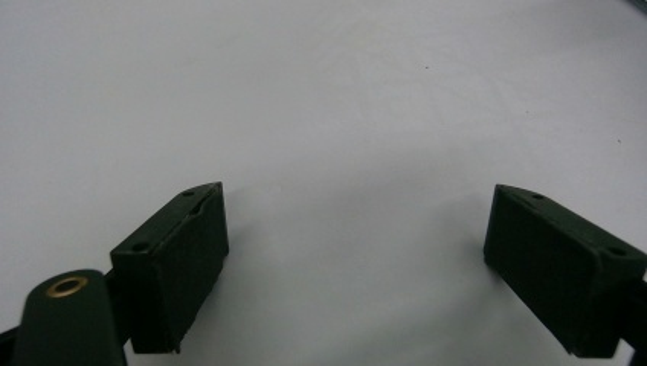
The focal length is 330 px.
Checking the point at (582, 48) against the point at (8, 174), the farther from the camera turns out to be the point at (582, 48).
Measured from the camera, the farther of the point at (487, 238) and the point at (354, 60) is the point at (354, 60).
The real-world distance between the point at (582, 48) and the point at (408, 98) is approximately 9.3 cm.
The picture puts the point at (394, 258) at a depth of 11.0 cm.
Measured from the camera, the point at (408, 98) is 13.7 cm away.
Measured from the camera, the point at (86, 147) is 12.8 cm away.
